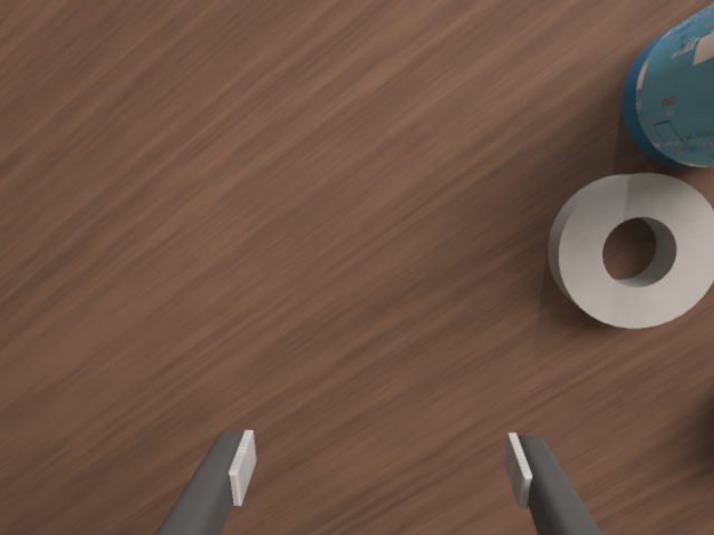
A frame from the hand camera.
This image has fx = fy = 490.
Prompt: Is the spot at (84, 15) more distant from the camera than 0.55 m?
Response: No

